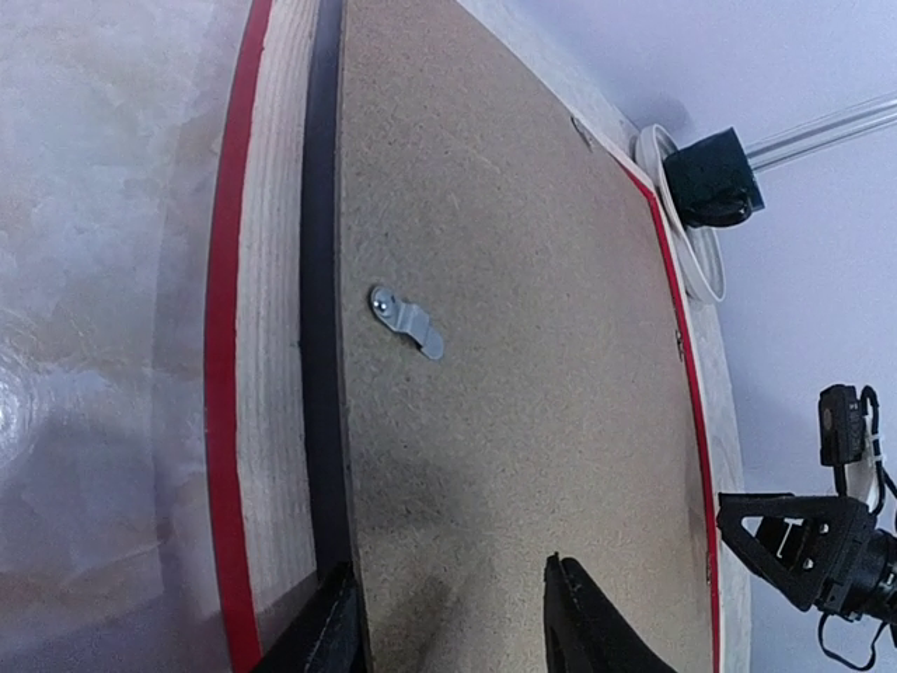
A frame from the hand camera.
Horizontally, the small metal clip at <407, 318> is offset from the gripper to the left.
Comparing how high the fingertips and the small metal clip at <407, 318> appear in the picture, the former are lower.
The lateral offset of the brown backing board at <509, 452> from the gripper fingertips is 1.7cm to the right.
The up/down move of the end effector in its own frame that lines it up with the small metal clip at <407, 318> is 3.5cm up.
